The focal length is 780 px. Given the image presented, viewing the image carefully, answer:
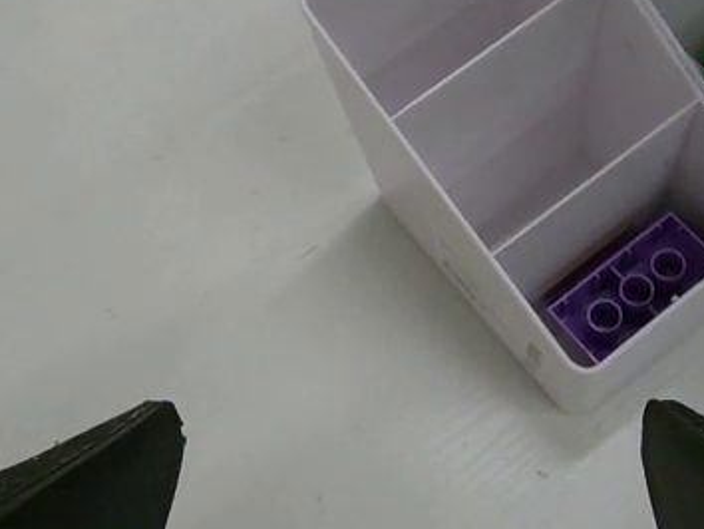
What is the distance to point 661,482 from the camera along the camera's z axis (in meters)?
0.13

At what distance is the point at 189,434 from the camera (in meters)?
0.35

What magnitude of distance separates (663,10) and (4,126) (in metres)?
0.34

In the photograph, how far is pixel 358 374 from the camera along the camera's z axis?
341 mm

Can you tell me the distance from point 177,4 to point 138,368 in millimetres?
207

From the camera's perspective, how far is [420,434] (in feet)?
1.06

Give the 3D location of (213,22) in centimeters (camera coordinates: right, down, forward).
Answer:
(-7.3, -12.8, 43.9)

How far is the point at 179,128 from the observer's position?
0.41m

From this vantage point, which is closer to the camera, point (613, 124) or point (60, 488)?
point (60, 488)

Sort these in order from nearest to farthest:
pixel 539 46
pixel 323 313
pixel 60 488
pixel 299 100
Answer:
pixel 60 488 → pixel 539 46 → pixel 323 313 → pixel 299 100

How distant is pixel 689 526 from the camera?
0.12 metres

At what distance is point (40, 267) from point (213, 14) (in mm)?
162

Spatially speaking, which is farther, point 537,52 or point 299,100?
point 299,100

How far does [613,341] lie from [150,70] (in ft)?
0.93

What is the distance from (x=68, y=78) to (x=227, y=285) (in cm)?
16.0

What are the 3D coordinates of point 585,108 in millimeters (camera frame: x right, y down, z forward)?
(99, -66, 325)

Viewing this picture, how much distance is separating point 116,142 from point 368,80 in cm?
17.2

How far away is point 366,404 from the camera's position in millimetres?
335

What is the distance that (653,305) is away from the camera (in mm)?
289

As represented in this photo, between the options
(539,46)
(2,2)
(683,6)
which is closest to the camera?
(539,46)

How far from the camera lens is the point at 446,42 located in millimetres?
316

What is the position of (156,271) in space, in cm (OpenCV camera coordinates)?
(-9.2, 0.4, 38.3)

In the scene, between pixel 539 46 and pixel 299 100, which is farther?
pixel 299 100
